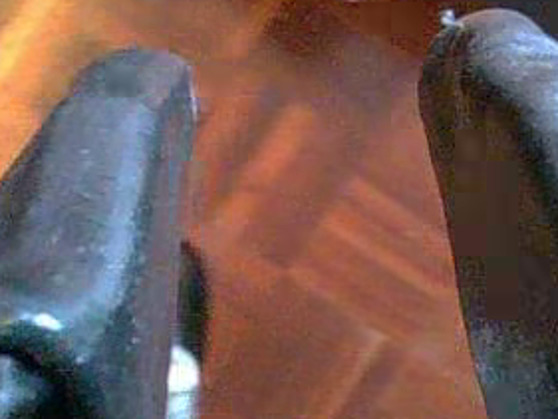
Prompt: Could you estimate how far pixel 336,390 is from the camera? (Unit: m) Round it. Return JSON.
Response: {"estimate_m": 0.69}

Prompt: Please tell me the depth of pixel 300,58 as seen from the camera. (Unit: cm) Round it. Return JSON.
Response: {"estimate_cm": 66}

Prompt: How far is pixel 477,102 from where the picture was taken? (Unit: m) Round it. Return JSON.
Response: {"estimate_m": 0.08}

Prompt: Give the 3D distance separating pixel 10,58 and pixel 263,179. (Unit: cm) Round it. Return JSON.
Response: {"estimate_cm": 23}

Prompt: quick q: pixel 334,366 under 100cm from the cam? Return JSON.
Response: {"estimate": true}

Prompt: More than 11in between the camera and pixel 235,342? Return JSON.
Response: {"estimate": true}

